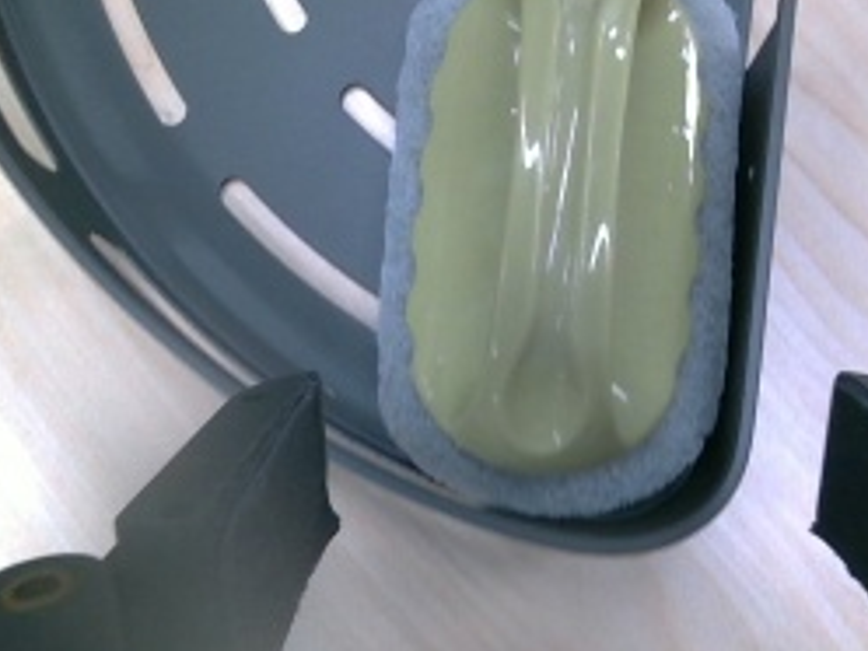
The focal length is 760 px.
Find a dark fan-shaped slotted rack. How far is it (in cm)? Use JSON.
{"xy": [124, 194], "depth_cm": 20.1}
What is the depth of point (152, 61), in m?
0.20
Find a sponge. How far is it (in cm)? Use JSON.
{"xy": [565, 113], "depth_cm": 15.0}
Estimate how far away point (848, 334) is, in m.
0.20
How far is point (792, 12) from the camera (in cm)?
15.8
